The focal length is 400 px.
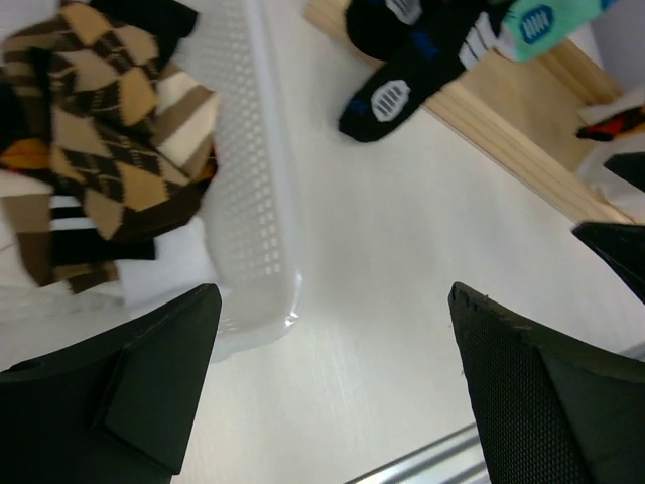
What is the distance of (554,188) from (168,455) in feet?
1.95

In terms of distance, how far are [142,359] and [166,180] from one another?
0.25 meters

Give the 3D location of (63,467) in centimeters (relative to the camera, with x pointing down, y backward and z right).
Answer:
(4.1, -7.0, -4.8)

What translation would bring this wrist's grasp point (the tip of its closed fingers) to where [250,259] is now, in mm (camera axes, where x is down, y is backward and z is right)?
(-5, -191, -68)

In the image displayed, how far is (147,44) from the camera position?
340mm

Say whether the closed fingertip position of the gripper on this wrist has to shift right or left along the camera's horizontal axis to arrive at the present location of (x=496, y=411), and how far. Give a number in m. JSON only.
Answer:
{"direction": "right", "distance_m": 0.045}

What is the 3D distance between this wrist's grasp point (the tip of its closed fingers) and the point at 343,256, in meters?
0.28

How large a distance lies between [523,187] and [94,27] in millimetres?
547

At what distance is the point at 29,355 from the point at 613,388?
1.196ft

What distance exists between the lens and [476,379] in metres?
0.12

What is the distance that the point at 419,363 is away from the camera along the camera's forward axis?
17.62 inches

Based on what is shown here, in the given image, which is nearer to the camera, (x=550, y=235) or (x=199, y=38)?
(x=199, y=38)

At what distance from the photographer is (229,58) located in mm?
348

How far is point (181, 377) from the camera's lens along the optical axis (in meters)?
0.12

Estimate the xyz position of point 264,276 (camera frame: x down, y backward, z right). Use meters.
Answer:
(0.028, -0.323, -0.052)

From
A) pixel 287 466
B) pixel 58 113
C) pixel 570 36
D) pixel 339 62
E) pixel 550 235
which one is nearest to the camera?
pixel 58 113

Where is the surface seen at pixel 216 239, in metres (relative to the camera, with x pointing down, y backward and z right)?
(-0.003, -0.371, -0.105)

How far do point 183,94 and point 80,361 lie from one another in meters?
0.33

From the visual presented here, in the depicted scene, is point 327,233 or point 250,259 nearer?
point 250,259

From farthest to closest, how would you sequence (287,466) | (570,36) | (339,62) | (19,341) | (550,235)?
(570,36)
(550,235)
(339,62)
(287,466)
(19,341)

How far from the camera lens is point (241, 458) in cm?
35.5

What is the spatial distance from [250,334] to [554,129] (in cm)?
59.1

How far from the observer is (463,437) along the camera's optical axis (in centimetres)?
45.4

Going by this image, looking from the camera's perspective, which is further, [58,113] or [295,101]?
[295,101]

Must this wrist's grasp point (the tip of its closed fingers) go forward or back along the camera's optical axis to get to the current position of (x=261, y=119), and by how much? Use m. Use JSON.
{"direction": "forward", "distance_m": 0.165}

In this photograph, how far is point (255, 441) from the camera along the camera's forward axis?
0.36m

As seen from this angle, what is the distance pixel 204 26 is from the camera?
14.86 inches
